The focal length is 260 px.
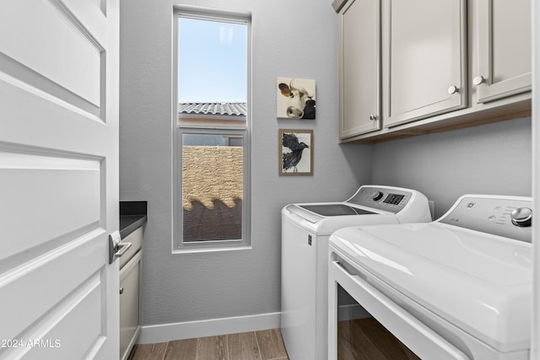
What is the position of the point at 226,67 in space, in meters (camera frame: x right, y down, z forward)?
(-0.35, -0.89, 2.07)

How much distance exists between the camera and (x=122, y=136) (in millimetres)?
1819

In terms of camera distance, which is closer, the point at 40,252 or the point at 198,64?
the point at 40,252

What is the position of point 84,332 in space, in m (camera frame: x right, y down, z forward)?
(-0.49, 0.40, 0.68)

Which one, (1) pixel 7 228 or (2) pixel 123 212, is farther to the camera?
(2) pixel 123 212

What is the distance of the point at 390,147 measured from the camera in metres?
1.95

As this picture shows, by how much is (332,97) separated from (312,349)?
1.72m

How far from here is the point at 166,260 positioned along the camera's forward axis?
74.0 inches

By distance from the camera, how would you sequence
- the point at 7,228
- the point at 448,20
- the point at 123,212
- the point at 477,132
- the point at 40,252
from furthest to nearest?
the point at 123,212 > the point at 477,132 > the point at 448,20 > the point at 40,252 > the point at 7,228

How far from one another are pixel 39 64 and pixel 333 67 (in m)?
1.97

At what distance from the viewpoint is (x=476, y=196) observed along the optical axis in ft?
3.78

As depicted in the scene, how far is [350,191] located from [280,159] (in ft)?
2.09

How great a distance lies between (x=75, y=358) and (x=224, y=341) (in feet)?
4.68

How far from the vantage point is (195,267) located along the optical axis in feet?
6.31

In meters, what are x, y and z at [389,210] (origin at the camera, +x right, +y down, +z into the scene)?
(0.70, 0.18, 1.52)

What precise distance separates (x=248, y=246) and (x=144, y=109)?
127cm

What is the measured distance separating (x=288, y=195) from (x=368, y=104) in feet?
2.81

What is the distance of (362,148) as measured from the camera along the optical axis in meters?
2.14

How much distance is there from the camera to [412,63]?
4.19 ft

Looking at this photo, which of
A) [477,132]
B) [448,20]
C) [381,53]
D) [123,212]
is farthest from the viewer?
[123,212]

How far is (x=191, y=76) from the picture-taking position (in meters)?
2.02

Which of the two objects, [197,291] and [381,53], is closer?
[381,53]

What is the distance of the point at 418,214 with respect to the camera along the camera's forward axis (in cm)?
142
